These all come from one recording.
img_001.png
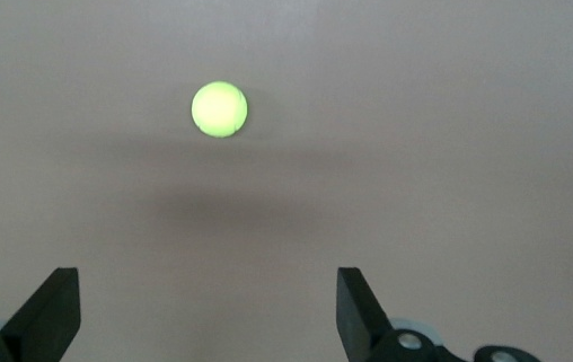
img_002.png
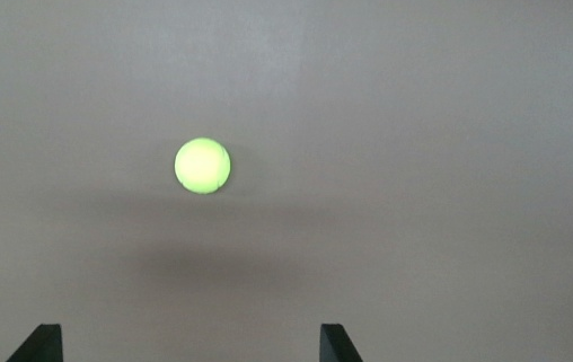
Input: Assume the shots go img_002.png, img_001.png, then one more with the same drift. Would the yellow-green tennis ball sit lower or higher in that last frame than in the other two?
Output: higher
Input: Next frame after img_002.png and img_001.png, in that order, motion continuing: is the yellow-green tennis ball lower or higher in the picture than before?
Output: higher
